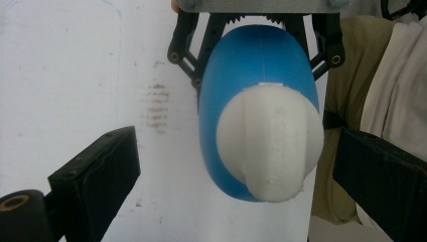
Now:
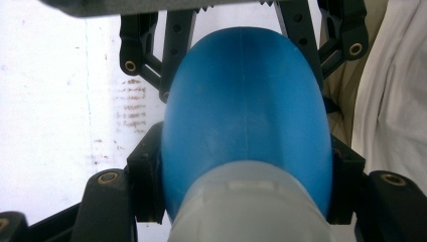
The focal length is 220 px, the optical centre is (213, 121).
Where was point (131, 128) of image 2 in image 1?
[153, 129]
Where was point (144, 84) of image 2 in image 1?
[168, 88]
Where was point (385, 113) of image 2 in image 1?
[389, 129]
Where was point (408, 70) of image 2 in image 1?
[411, 90]
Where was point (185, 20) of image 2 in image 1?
moved
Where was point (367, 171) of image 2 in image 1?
hidden
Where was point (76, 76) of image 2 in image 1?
[107, 78]
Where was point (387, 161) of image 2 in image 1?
hidden
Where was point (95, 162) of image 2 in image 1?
hidden
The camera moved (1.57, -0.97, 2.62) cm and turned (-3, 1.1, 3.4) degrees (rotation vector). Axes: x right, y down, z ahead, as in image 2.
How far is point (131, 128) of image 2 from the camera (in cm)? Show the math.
In image 1: (153, 129)
Lens distortion: small
With the camera's turn undone = (153, 129) rotated by (3, -1.1, -3.4) degrees = (149, 121)
Parallax in x = 149 - 131 = 18 px
Pixels from centre = 149 - 213 = -64 px
Depth = (focal length × move right - pixels from centre × move ahead) / parallax = (220 × 1.57 - (-64) × 2.62) / 18 = (345.4 - (-167.68)) / 18 = 513.08 / 18 = 28.5 cm
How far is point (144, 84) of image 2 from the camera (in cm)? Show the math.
In image 1: (168, 88)
Lens distortion: small
With the camera's turn undone = (168, 88) rotated by (3, -1.1, -3.4) degrees = (161, 79)
Parallax in x = 161 - 144 = 17 px
Pixels from centre = 161 - 213 = -52 px
Depth = (focal length × move right - pixels from centre × move ahead) / parallax = (220 × 1.57 - (-52) × 2.62) / 17 = (345.4 - (-136.24)) / 17 = 481.64 / 17 = 28.3 cm
